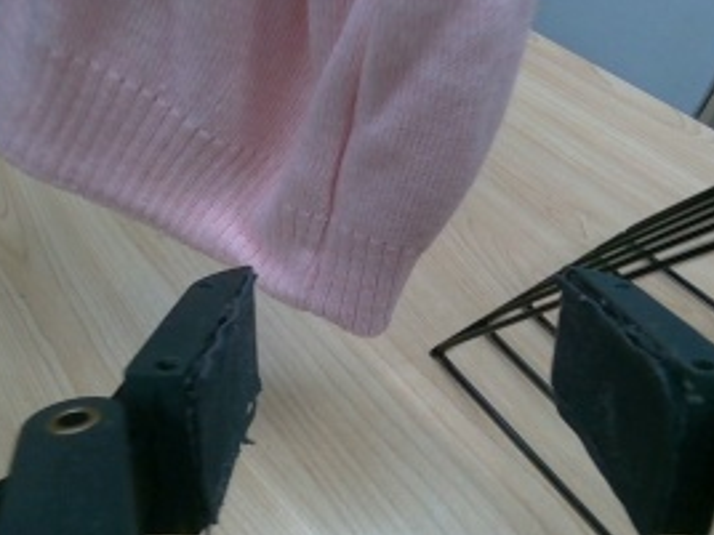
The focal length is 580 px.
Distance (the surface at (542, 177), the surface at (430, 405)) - 20.0 cm
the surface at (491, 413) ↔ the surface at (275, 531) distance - 11.3 cm
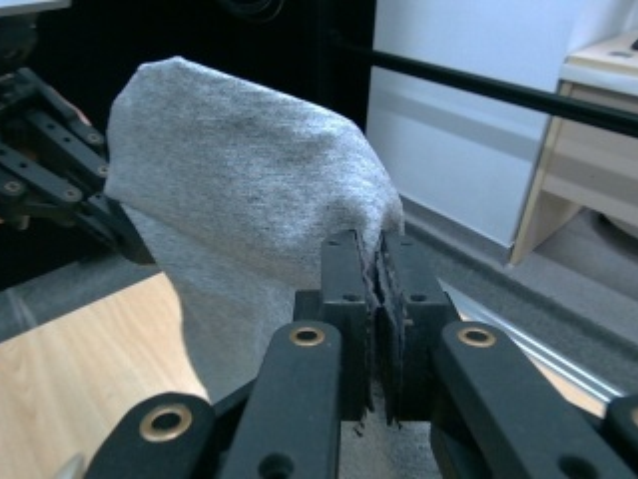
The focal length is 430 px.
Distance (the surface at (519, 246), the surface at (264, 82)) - 108.0 cm
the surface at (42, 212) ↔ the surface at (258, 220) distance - 13.2 cm
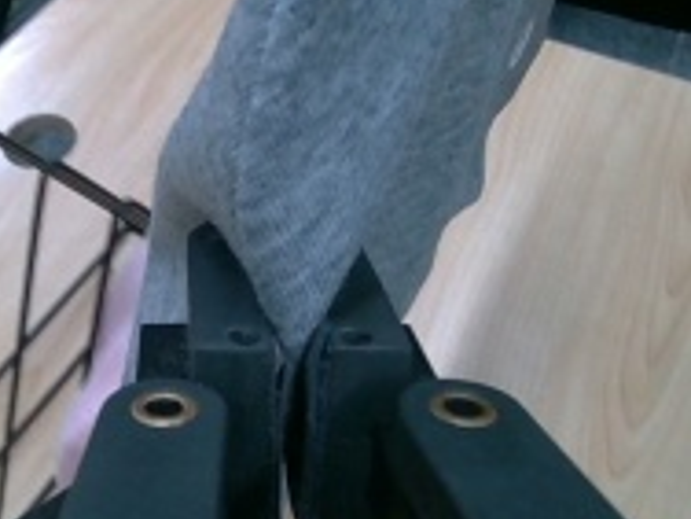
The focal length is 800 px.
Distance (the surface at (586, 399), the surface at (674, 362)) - 5.5 cm
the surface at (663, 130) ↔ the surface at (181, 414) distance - 53.2 cm
